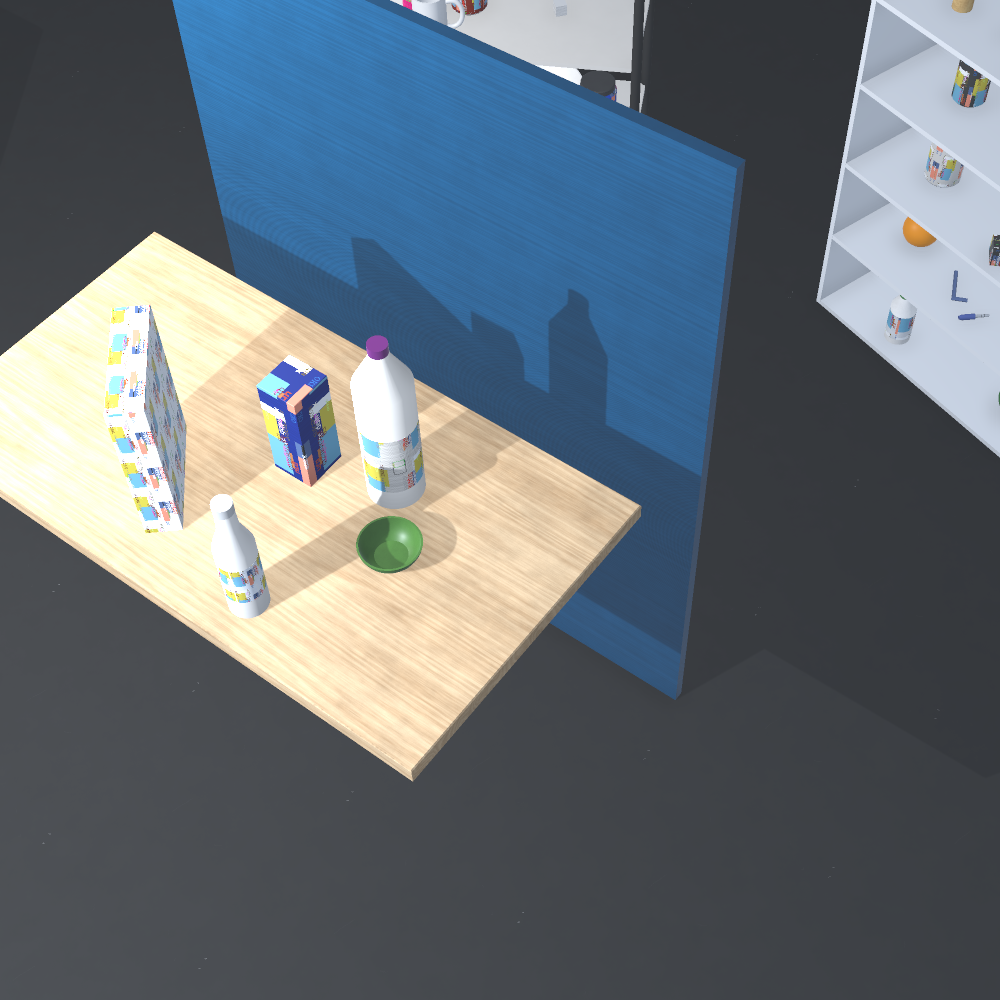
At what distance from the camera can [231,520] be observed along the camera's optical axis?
206.4 cm

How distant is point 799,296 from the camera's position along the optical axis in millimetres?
3640

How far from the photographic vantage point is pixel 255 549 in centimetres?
212.7

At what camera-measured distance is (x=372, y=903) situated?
2.786 meters

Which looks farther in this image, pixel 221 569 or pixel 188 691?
pixel 188 691

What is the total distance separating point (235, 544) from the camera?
2.093m

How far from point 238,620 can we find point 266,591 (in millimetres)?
59

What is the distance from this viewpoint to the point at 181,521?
7.568ft

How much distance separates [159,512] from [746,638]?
4.253 feet

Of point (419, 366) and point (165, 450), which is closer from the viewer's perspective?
point (165, 450)

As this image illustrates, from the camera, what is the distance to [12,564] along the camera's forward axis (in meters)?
3.253

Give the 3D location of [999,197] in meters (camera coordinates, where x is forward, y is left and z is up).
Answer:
(3.214, -1.018, 0.617)

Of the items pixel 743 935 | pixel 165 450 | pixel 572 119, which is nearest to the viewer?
pixel 572 119

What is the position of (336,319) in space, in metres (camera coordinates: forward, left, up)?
(2.842, 0.295, 0.325)

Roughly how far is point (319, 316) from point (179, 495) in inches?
26.25

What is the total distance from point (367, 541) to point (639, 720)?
0.922m

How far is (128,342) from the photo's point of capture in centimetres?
217.5

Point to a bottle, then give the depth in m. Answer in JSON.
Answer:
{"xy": [238, 561], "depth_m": 2.108}
